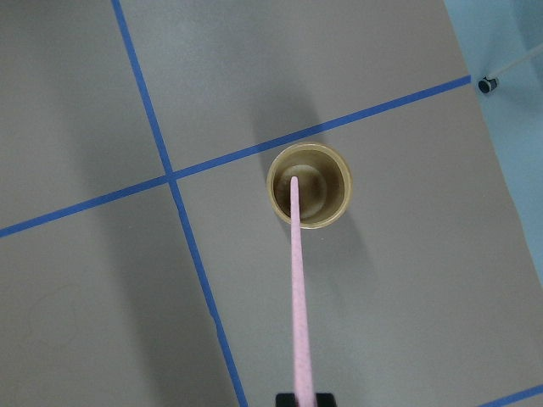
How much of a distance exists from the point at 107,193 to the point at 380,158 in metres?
0.346

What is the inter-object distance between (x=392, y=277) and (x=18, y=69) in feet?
1.779

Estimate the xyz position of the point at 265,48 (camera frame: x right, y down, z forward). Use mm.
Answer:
(-9, -194, 494)

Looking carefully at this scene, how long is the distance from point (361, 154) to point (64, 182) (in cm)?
37.4

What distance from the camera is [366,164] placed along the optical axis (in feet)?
1.611

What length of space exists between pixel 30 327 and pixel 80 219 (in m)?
0.151

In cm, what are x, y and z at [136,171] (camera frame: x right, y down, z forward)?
(-17.2, -3.9, 49.4)

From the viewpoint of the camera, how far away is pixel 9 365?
1.616ft

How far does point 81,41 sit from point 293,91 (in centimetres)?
27.7

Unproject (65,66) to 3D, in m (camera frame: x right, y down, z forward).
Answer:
(-0.262, -0.172, 0.497)

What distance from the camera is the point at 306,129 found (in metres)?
0.492

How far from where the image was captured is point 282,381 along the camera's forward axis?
0.489 m

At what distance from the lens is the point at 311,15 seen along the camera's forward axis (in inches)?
19.44

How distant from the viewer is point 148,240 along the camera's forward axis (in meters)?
0.493

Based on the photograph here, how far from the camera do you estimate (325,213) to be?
42.3 centimetres

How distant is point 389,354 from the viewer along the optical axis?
1.601ft

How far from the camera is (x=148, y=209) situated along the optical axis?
493 mm

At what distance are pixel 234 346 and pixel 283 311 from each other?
0.247 ft
